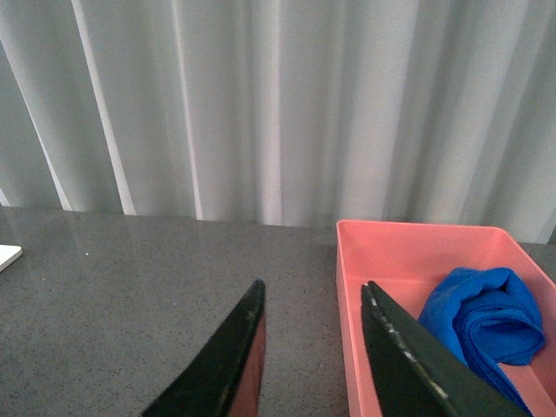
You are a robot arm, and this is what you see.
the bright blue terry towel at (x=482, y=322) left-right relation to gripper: Right
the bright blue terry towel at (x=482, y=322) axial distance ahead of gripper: 18.6 centimeters
